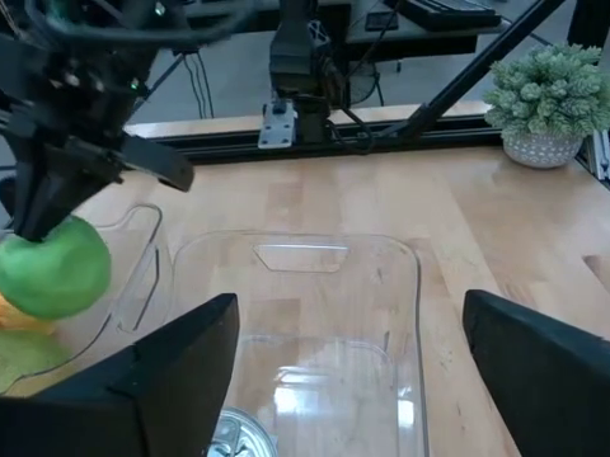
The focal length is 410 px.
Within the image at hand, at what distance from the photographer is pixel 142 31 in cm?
29.3

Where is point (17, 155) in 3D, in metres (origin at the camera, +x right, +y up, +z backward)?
(-0.200, 0.051, -0.288)

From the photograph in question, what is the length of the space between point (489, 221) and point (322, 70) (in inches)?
11.30

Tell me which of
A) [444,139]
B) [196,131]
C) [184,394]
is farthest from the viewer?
[196,131]

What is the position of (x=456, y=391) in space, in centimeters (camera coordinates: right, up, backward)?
(11.0, -11.8, -29.4)

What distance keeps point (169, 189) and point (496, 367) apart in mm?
532

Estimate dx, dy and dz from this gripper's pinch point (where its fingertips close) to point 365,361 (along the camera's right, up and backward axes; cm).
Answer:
(3.5, -8.4, -21.3)

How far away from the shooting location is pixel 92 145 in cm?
28.7

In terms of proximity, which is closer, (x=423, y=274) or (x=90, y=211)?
(x=423, y=274)

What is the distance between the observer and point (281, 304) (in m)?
0.378

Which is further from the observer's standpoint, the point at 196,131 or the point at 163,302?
the point at 196,131

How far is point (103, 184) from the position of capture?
1.029 ft

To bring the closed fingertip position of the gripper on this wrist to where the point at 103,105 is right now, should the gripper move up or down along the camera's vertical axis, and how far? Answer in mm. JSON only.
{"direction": "up", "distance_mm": 104}

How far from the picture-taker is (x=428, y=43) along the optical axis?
88.8 centimetres

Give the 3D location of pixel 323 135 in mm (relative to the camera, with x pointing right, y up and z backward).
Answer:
(27, 135, -598)

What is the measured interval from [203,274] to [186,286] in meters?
0.021

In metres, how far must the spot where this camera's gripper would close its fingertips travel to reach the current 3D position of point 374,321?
0.255

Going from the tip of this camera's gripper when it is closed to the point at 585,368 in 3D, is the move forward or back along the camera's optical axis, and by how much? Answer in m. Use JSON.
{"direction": "back", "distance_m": 0.046}

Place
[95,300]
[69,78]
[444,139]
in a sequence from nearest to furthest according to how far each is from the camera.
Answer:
[69,78] < [95,300] < [444,139]

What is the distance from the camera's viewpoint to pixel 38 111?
10.82 inches

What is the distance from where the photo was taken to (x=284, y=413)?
294 mm

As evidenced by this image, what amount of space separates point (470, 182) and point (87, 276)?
433 mm

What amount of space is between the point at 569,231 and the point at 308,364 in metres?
0.310

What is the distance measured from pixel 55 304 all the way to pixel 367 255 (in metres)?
0.276

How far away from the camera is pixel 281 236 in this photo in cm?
45.7

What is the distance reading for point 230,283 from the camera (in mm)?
407
